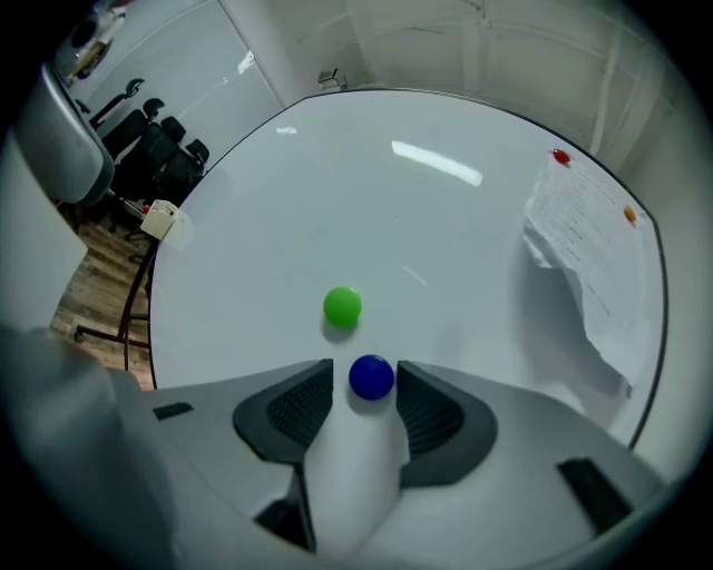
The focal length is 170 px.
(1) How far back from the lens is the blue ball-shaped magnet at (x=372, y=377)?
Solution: Roughly 92 millimeters
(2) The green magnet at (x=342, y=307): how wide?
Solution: Roughly 28 millimeters
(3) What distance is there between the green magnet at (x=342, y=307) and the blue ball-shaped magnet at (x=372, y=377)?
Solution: Roughly 51 millimeters
